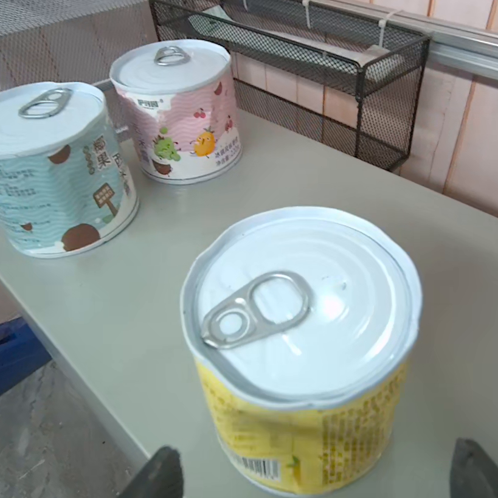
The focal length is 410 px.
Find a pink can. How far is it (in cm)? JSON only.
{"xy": [172, 78], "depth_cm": 24.6}
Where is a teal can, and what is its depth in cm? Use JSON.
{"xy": [34, 141], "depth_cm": 19.7}
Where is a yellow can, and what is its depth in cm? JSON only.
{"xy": [302, 291], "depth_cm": 12.5}
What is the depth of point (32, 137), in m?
0.20
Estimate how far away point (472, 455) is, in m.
0.08
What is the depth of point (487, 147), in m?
0.46
